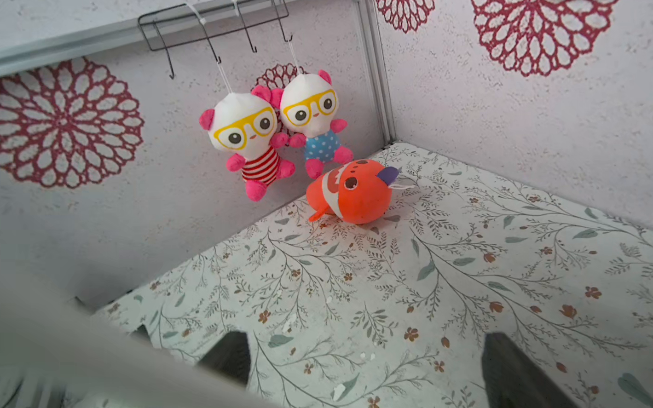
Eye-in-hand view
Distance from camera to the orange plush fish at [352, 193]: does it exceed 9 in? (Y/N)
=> Y
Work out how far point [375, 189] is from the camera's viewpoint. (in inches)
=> 19.4 in
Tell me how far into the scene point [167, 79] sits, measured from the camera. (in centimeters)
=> 57.6 cm
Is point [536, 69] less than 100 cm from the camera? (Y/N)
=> Y
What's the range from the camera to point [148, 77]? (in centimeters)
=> 56.5 cm
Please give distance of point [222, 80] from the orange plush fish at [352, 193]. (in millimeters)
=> 343 mm
